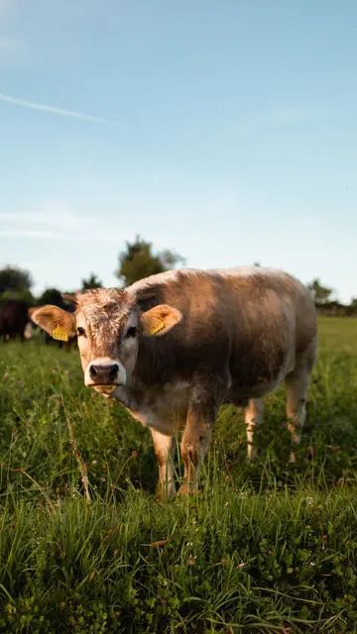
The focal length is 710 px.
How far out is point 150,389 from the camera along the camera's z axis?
600 centimetres

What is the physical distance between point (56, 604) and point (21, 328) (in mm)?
18597

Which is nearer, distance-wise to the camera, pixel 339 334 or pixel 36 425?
pixel 36 425

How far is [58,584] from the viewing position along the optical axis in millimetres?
4113

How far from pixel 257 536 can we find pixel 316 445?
9.67 feet

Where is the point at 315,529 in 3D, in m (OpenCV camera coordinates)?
(0.96, 1.48, 4.96)

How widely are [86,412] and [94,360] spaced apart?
9.57ft

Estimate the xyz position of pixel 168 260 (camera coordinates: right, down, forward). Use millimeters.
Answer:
(-721, -3946, 49281)

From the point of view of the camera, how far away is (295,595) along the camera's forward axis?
14.8 feet

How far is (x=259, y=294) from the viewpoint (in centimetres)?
698

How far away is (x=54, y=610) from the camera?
401cm

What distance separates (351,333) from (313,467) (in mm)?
19804

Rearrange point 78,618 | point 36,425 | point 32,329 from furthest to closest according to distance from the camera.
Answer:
point 32,329 → point 36,425 → point 78,618

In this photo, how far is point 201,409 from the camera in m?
5.92

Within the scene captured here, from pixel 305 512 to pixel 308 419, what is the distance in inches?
143

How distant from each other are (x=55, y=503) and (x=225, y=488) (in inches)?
51.1

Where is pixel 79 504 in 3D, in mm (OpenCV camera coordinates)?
(-653, 1244, 4715)

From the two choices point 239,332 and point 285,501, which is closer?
point 285,501

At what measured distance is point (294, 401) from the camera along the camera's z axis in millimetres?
8055

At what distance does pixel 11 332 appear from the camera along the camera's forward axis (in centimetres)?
2209

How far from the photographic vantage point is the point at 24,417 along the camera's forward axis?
7812mm

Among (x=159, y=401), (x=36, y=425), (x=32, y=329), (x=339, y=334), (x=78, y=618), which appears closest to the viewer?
(x=78, y=618)

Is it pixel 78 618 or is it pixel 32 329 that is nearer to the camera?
pixel 78 618
